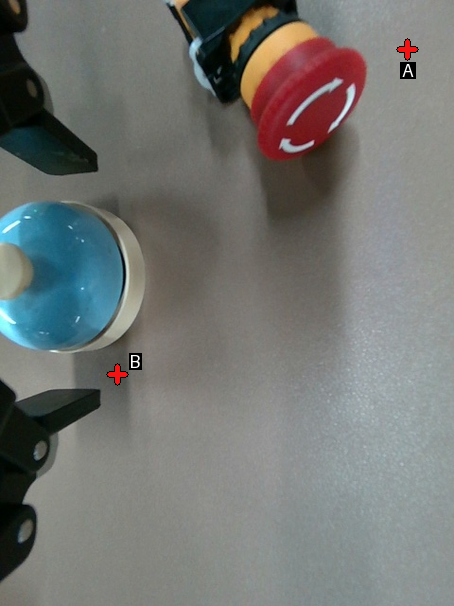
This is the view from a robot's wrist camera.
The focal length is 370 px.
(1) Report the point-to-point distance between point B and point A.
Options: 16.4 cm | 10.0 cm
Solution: 16.4 cm
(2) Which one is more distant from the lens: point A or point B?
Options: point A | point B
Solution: point B
